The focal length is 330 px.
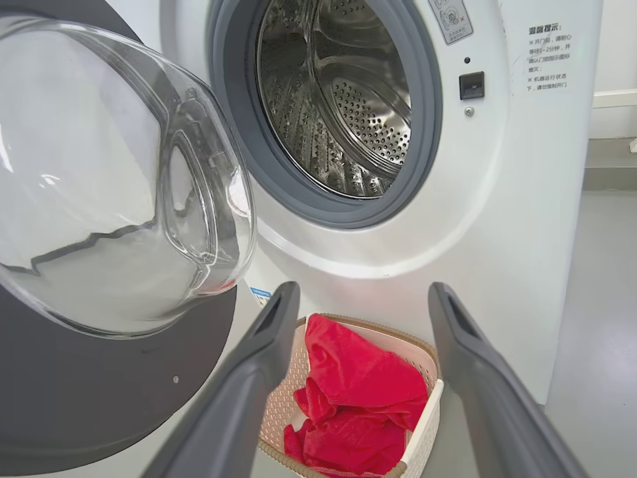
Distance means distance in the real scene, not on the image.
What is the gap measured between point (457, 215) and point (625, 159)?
3.136 ft

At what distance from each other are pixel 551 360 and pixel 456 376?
0.427 meters

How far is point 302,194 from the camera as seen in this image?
54.6cm

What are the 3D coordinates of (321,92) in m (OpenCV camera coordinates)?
(0.008, -0.353, 0.819)

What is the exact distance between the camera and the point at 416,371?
0.457 metres

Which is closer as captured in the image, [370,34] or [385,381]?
[385,381]

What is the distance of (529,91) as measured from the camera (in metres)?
0.257

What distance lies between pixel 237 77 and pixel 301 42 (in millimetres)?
319

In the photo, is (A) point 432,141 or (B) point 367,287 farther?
(B) point 367,287

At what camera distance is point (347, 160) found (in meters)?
0.832

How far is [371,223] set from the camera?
0.457 metres

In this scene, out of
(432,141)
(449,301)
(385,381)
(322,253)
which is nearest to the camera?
(449,301)

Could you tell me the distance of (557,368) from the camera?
500 mm

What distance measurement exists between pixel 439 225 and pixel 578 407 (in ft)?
1.233

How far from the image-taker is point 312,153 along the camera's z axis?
30.71 inches

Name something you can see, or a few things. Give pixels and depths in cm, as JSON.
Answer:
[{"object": "washing machine", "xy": [526, 200], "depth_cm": 30.1}, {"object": "Chinese notice", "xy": [548, 58], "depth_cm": 24.0}]

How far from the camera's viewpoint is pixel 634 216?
78.0 cm

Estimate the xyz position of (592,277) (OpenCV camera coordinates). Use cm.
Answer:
(60.4, 8.3, 64.9)
